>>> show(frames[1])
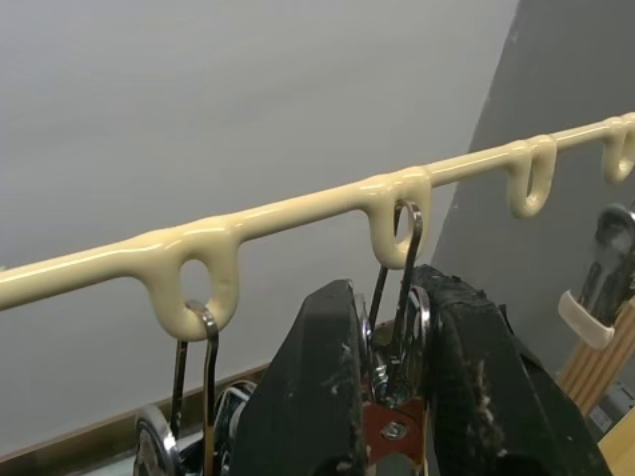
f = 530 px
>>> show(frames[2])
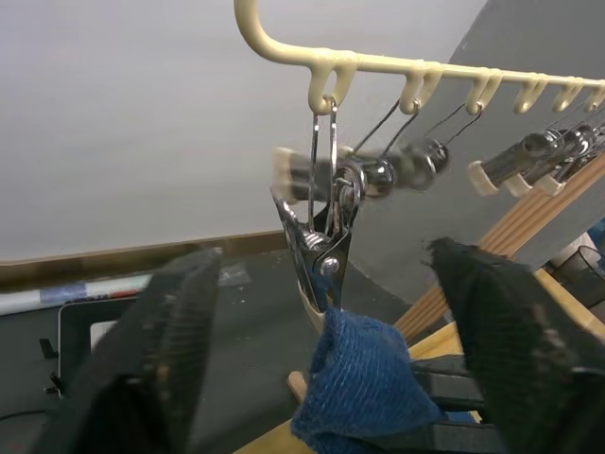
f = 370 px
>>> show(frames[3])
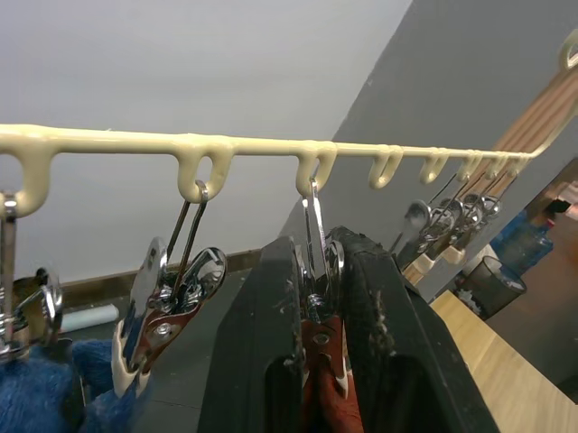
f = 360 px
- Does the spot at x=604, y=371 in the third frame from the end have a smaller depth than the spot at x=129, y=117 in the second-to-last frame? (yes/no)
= yes
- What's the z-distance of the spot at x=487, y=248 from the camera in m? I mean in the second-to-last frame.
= 0.581
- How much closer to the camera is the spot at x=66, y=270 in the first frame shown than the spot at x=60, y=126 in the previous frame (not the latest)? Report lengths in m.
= 0.555
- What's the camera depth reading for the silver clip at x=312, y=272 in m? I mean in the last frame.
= 0.096
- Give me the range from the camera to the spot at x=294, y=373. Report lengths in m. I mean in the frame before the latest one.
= 0.966
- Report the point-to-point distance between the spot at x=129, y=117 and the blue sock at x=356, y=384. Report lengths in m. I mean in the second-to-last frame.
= 0.713
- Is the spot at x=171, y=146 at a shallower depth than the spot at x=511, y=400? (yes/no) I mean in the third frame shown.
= yes
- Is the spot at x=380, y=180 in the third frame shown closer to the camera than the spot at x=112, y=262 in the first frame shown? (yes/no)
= no
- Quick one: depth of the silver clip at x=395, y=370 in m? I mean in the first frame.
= 0.090
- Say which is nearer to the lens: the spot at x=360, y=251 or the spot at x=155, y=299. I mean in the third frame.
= spot at x=360, y=251
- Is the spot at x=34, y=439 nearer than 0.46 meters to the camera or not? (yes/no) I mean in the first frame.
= no
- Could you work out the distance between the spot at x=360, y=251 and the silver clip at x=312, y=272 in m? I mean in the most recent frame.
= 0.018
